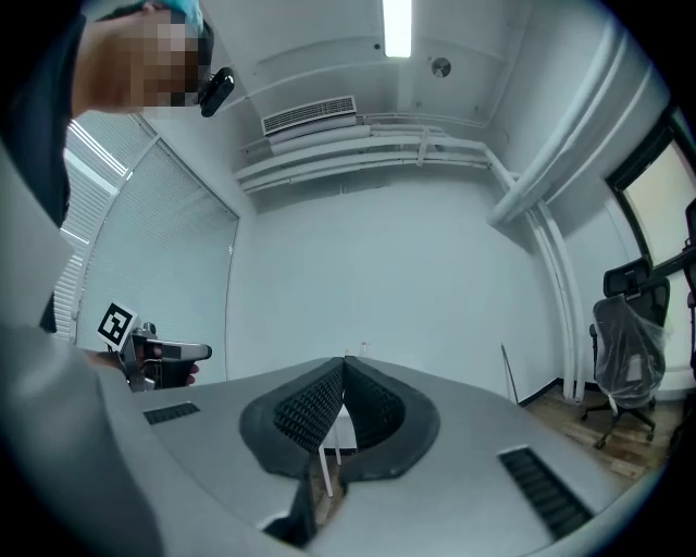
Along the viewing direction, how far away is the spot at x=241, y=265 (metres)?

1.59

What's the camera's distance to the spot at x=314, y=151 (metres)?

1.42

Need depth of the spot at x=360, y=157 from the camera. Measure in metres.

1.53

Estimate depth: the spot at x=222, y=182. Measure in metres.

1.34

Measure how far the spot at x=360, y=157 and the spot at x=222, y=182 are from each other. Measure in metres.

1.49

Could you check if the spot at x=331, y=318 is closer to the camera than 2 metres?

yep

